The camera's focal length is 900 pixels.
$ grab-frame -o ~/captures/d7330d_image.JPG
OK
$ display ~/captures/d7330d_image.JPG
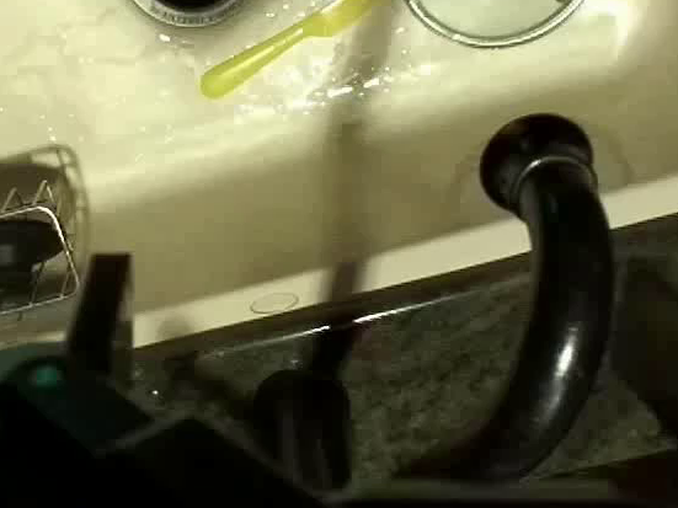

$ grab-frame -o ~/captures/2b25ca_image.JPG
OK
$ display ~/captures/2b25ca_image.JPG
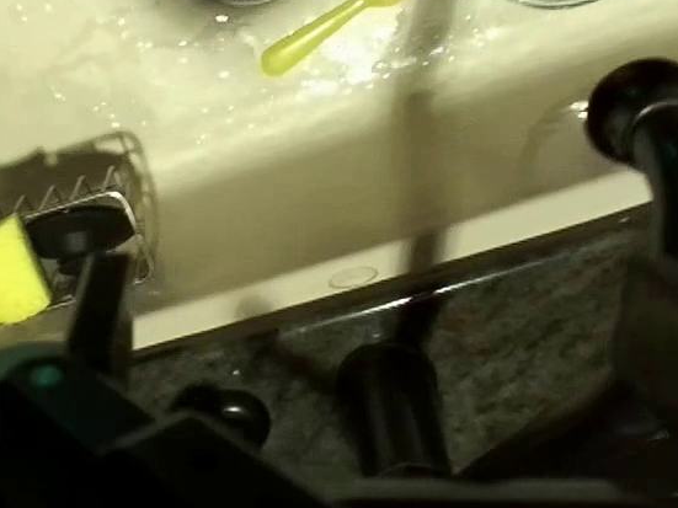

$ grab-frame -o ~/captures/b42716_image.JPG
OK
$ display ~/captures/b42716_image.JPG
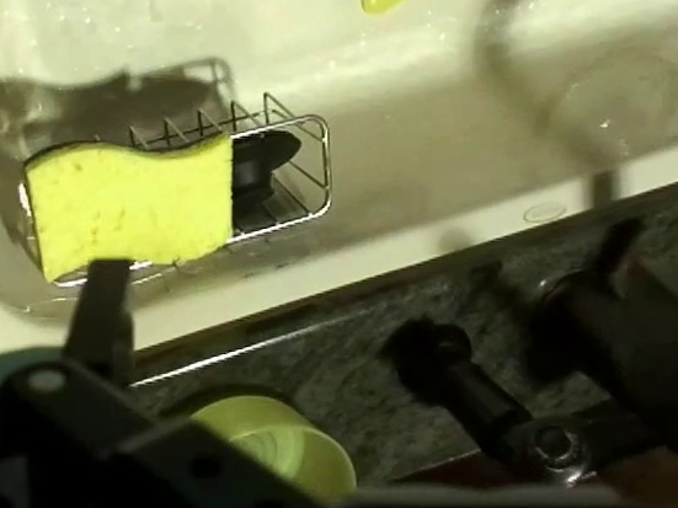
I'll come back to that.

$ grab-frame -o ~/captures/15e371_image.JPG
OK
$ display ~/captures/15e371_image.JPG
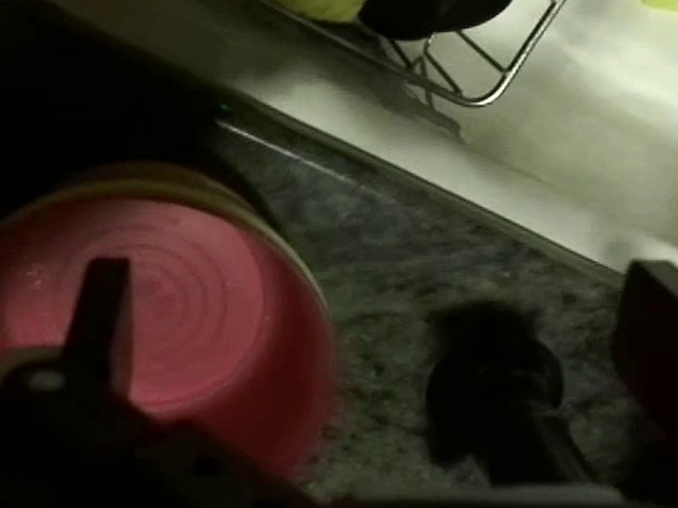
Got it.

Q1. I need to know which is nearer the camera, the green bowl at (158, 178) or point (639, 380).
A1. point (639, 380)

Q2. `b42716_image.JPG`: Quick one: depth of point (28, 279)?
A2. 50.1 cm

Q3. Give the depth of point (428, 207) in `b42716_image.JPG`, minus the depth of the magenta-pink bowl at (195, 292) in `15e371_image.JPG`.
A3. 29.9 cm

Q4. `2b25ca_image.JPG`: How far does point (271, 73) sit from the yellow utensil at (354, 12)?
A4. 7.8 cm

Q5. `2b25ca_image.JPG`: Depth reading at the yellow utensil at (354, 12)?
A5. 67.8 cm

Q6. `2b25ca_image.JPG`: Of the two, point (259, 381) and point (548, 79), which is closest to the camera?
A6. point (259, 381)

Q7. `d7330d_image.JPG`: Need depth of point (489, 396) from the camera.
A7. 57.7 cm

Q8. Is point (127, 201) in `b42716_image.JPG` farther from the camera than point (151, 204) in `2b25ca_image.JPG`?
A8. no

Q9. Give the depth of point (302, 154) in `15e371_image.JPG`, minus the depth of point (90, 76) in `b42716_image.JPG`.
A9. -31.6 cm

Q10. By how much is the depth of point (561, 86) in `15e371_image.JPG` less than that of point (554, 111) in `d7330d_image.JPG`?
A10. 17.6 cm

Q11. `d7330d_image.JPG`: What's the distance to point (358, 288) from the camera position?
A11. 56.2 cm

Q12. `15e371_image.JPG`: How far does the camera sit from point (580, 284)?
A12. 33.5 cm

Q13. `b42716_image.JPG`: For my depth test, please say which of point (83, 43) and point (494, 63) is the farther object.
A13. point (494, 63)

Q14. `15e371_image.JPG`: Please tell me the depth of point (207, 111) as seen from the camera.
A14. 28.7 cm

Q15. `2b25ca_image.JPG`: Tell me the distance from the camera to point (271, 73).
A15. 69.3 cm

